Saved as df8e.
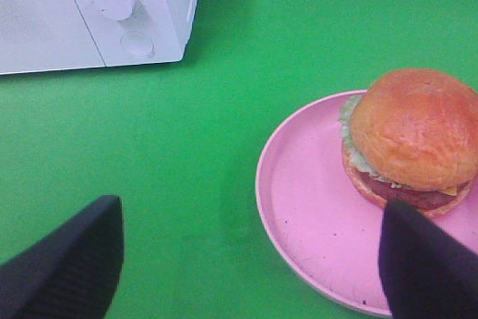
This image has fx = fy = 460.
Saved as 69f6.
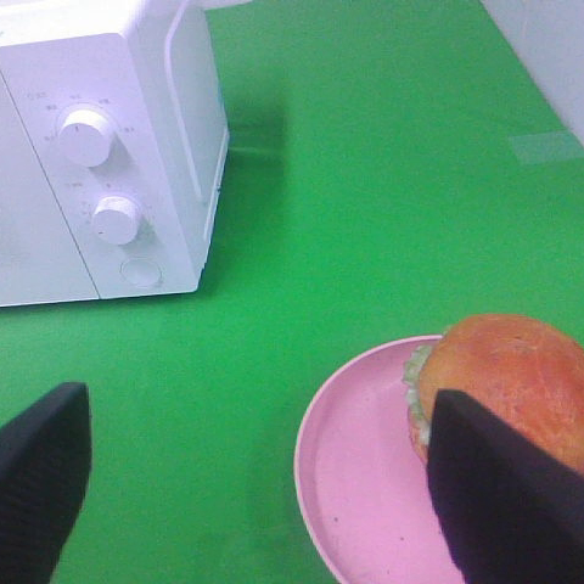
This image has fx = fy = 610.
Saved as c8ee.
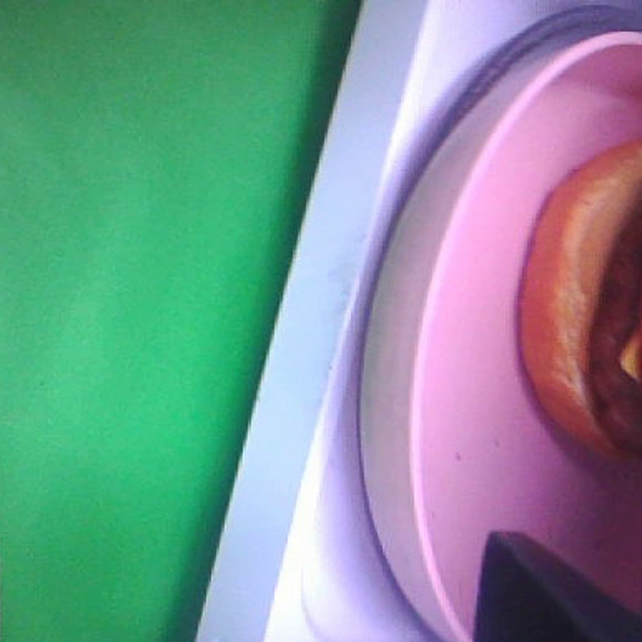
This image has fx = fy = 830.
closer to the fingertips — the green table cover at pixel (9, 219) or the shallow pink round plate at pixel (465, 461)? The green table cover
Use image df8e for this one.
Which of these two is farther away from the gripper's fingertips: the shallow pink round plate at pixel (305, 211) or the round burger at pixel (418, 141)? The shallow pink round plate
